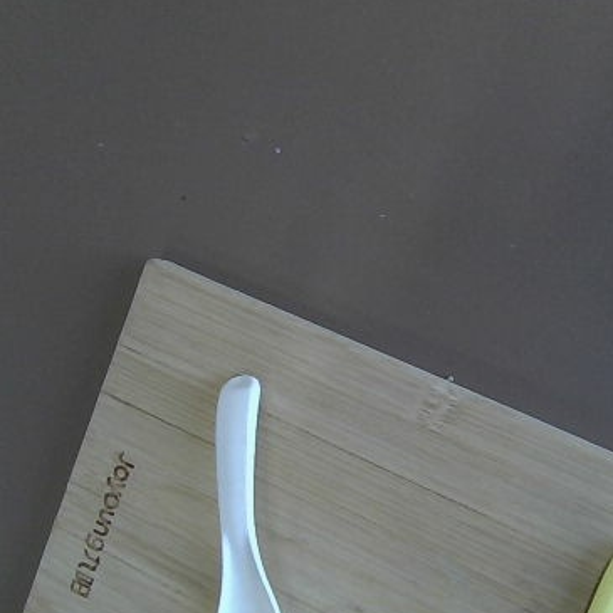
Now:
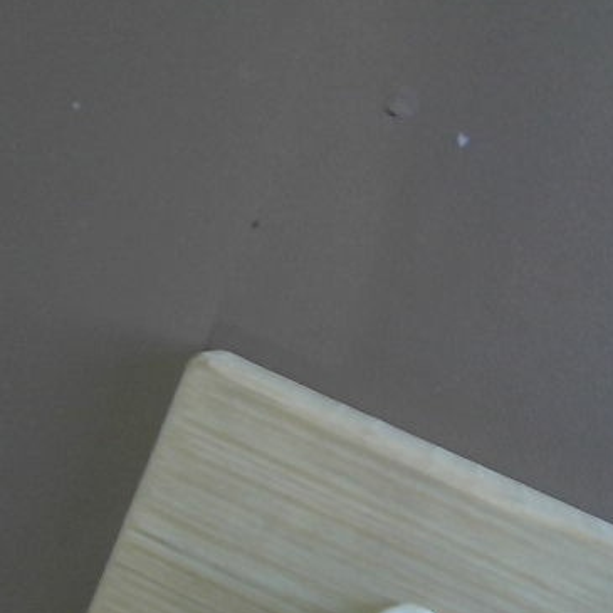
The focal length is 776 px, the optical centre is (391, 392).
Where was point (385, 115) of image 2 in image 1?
[242, 142]
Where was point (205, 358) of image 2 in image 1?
[153, 261]
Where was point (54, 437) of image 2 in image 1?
[91, 311]
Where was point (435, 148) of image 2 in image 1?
[265, 157]
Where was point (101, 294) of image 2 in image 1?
[113, 238]
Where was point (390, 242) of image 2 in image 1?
[246, 204]
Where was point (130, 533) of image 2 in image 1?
[119, 347]
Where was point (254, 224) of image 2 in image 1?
[183, 199]
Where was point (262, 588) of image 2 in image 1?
[179, 371]
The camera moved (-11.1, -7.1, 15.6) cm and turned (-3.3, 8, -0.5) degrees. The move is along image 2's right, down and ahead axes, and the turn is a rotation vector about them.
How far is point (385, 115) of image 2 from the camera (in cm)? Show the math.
In image 1: (242, 142)
Lens distortion: small
Corrected for the turn = (242, 142) rotated by (3.3, -8, 0.5) degrees = (124, 79)
Shift in x = 124 - 385 = -261 px
Pixels from centre = 124 - 391 = -267 px
Depth = (focal length · move right - pixels from centre · move ahead) / shift = (776 · (-11.1) - (-267) · 15.6) / (-261) = (-8613.6 - (-4165.2)) / (-261) = -4448.4 / (-261) = 17.0 cm
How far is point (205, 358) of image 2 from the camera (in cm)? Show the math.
In image 1: (153, 261)
Lens distortion: small
Corrected for the turn = (153, 261) rotated by (3.3, -8, 0.5) degrees = (26, 203)
Shift in x = 26 - 205 = -179 px
Pixels from centre = 26 - 391 = -365 px
Depth = (focal length · move right - pixels from centre · move ahead) / shift = (776 · (-11.1) - (-365) · 15.6) / (-179) = (-8613.6 - (-5694)) / (-179) = -2919.6 / (-179) = 16.3 cm
